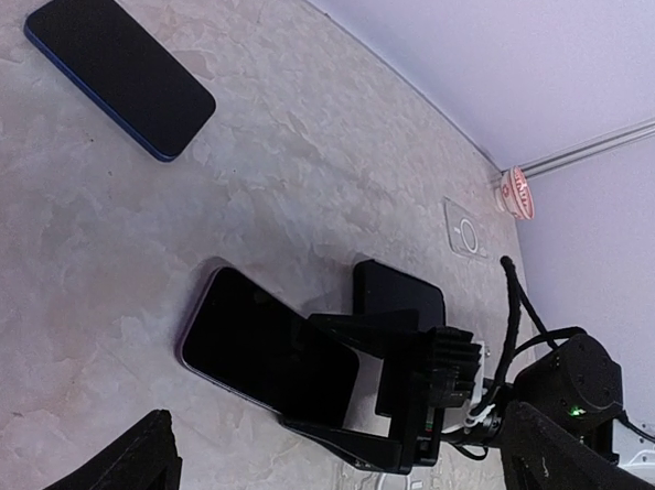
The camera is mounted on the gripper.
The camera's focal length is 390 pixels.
Question: What is the depth value of the spot at pixel (309,456)?
1. 44.6 cm 2. 25.9 cm
Answer: 2.

Question: Estimate the extra distance from the camera to the spot at pixel (414,258) compared with the spot at pixel (78,322).
1. 26.0 cm 2. 44.0 cm 3. 125.4 cm 4. 74.2 cm
Answer: 1.

Question: Which is closer to where the photo was taken from, the spot at pixel (616,219) or the spot at pixel (569,412)?
1. the spot at pixel (569,412) 2. the spot at pixel (616,219)
Answer: 1.

Question: Ranking the spot at pixel (39,360) and the spot at pixel (597,115) by distance from the camera, which comes out farther?
1. the spot at pixel (39,360) 2. the spot at pixel (597,115)
Answer: 2.

